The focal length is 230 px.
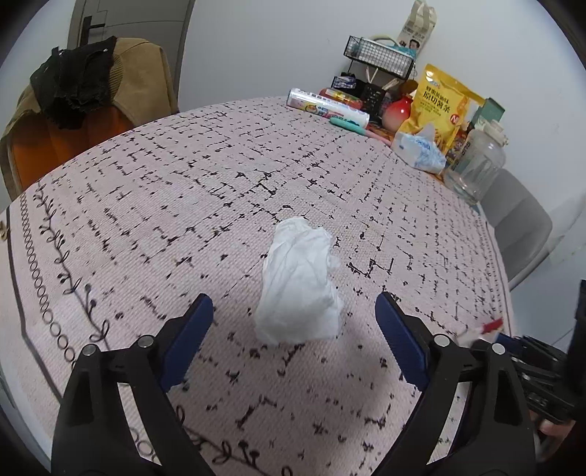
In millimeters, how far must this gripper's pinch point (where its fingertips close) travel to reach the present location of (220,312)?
50

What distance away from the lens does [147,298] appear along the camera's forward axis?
0.409ft

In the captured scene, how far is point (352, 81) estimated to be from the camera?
71.2 cm

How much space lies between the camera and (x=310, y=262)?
0.133m

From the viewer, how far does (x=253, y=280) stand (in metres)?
0.160

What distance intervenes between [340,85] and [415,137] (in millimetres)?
477

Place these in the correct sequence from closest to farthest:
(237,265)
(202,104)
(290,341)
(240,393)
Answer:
(240,393) < (290,341) < (237,265) < (202,104)

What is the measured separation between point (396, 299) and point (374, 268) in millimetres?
37

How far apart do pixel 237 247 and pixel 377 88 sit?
0.784 m

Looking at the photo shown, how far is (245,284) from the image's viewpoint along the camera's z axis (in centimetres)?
15.6

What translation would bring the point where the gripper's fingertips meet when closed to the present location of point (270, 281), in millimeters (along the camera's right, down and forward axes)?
(-13, -8, 0)

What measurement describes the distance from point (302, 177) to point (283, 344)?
0.197 m

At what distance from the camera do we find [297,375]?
4.77 inches

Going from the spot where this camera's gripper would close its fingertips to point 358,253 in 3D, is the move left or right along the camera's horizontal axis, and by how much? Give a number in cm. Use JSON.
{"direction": "right", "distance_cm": 6.3}

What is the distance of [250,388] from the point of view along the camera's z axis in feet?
0.356

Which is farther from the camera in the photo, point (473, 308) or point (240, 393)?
point (473, 308)

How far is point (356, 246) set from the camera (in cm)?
21.5

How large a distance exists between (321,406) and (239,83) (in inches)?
56.04

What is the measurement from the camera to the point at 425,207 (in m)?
0.328

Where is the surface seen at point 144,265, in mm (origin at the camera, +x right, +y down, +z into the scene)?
(-109, 23, 139)

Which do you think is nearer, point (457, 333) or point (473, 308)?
point (457, 333)

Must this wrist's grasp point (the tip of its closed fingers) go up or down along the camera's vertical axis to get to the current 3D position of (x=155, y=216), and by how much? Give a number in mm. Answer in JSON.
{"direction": "up", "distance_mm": 51}

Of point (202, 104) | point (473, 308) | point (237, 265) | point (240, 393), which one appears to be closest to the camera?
point (240, 393)

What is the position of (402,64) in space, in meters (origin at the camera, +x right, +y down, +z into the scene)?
(0.394, -0.613, 0.562)

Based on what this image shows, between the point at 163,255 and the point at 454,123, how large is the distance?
75.5cm

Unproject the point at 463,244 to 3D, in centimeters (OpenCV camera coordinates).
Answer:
(28.4, 1.6, 29.6)

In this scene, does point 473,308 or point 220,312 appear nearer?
point 220,312
